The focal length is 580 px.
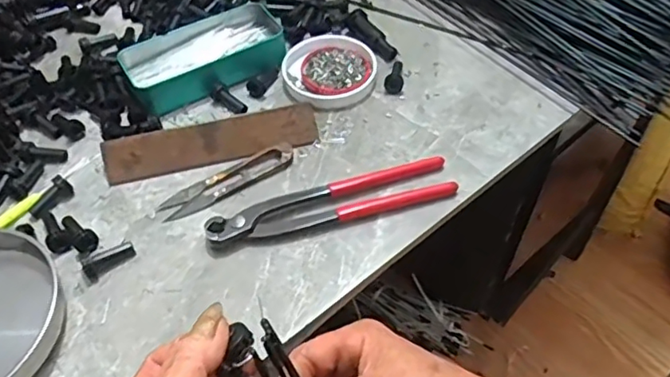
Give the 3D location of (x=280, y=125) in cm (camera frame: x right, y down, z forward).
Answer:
(-4.8, -5.6, 50.8)

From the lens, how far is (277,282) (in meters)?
0.426

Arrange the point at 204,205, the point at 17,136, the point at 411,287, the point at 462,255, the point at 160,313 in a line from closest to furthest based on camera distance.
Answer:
1. the point at 160,313
2. the point at 204,205
3. the point at 17,136
4. the point at 462,255
5. the point at 411,287

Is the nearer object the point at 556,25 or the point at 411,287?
the point at 556,25

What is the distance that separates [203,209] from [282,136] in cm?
9.5

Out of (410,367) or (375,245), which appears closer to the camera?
(410,367)

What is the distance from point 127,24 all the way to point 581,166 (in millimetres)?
1254

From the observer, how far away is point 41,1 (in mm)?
640

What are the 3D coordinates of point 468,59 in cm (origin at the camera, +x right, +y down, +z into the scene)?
(13.5, -13.1, 58.7)

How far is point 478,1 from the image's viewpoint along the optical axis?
24.30 inches

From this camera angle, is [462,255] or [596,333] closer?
[462,255]

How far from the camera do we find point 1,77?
0.574 m

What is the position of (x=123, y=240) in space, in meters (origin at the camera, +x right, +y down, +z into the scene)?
(-0.167, 0.041, 0.457)

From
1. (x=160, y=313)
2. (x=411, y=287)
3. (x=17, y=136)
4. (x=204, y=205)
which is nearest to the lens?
(x=160, y=313)

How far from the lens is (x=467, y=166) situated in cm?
49.2

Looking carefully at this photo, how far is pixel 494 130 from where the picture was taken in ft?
1.700

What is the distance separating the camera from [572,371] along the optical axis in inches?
46.72

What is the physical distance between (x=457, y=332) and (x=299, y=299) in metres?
0.808

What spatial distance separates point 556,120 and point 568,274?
892mm

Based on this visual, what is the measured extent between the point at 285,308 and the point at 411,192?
141 mm

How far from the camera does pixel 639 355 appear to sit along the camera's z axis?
1.232 m

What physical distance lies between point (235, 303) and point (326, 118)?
0.196 meters

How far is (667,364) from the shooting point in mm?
1217
